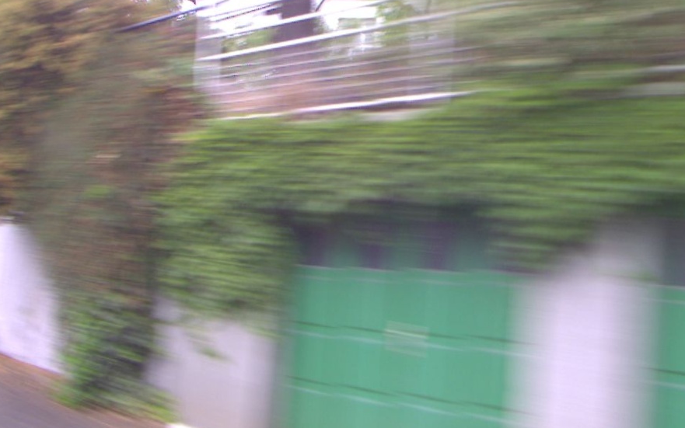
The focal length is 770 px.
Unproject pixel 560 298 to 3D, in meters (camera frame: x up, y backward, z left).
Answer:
(-0.51, -4.64, -1.36)

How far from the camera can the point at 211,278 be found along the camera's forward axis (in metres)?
6.60

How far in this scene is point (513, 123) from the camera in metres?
4.80

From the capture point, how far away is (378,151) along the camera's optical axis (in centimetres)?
555

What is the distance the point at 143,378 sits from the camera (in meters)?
7.17

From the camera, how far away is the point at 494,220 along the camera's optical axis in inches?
205

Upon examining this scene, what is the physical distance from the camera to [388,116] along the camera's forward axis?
19.3 feet

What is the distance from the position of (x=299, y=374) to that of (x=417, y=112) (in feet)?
7.44

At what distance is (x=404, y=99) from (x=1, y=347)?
588 cm

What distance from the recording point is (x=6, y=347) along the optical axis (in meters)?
8.99

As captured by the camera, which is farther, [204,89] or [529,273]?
[204,89]

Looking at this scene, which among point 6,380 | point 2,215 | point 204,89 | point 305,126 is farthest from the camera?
point 2,215

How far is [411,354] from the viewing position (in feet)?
18.3

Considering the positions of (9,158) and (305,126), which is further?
(9,158)

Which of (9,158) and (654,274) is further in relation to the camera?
(9,158)

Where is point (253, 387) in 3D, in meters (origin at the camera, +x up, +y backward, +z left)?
(-1.36, -6.26, 0.71)

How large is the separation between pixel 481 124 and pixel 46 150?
15.6 feet

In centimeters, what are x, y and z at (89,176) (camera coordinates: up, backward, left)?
(30, -736, 227)

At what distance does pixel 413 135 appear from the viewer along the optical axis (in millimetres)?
5452

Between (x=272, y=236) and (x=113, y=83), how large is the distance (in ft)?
8.07

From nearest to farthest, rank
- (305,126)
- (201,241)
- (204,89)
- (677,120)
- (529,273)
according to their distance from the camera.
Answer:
(677,120) → (529,273) → (305,126) → (201,241) → (204,89)

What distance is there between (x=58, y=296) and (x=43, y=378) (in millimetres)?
953

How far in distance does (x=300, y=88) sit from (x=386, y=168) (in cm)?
140
